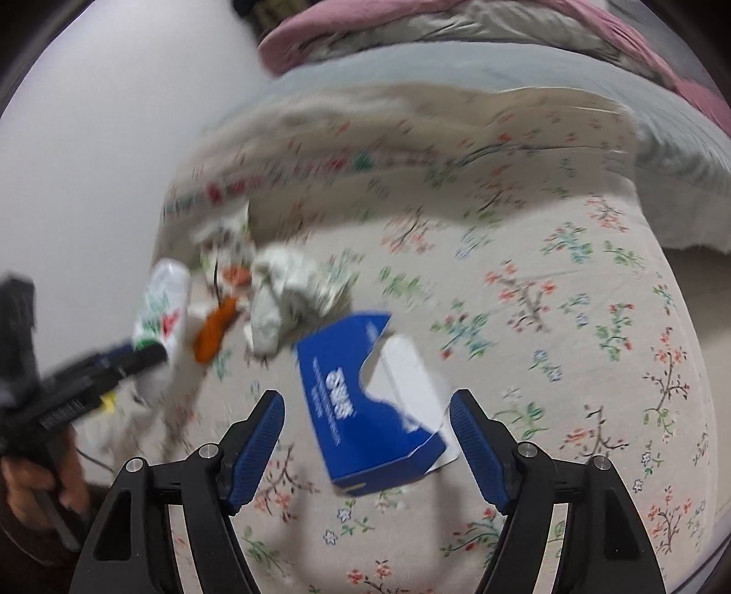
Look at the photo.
Looking at the blue box at (365, 411) and point (247, 389), the one further back is point (247, 389).
Point (165, 417) and point (246, 544) differ in depth, and the closer of them is point (246, 544).
Point (287, 432) appears at a camera distance of seventeen centimetres.
